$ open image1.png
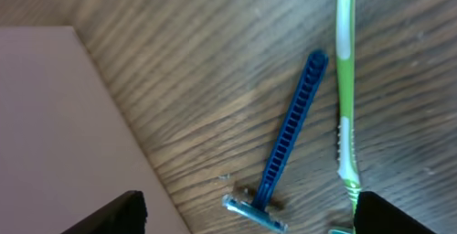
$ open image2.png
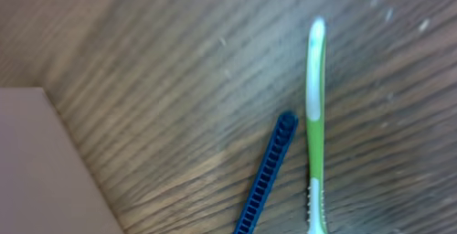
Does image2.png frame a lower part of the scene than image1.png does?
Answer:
No
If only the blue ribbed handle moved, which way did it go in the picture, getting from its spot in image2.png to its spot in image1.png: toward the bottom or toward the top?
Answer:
Toward the top
